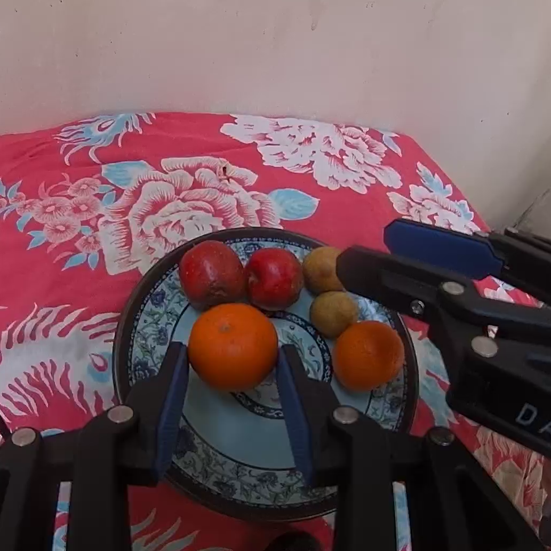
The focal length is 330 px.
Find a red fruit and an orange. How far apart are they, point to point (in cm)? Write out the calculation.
Red fruit: at (209, 268), depth ≈ 14.1 cm
Orange: at (233, 343), depth ≈ 11.0 cm
Offset across the image ≈ 2.7 cm
Depth offset = 14.1 - 11.0 = 3.1 cm
Total distance = √(offset across the image² + depth offset²) = √(2.7² + 3.1²) = 4.1 cm
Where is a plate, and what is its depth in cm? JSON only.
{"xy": [233, 461], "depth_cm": 11.9}
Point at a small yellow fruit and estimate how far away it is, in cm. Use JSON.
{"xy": [334, 312], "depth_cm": 15.1}
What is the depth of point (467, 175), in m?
0.458
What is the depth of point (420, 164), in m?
0.311
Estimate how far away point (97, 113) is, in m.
0.240
